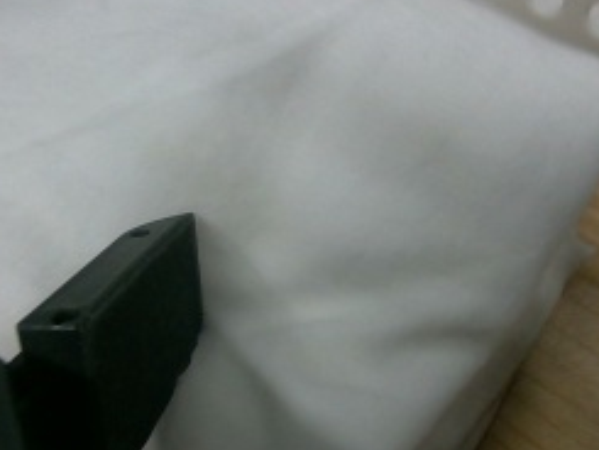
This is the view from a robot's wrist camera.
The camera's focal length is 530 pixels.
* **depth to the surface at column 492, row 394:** 11.8 cm
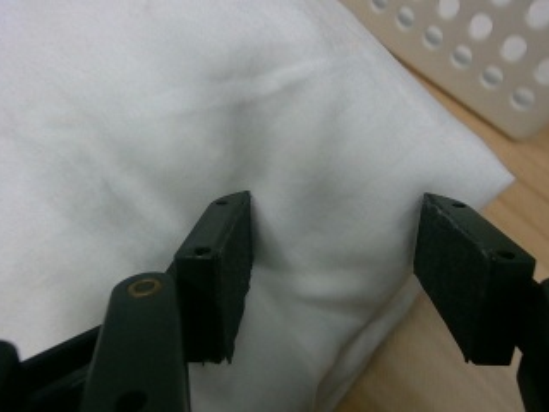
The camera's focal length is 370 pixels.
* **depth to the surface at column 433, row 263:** 9.1 cm
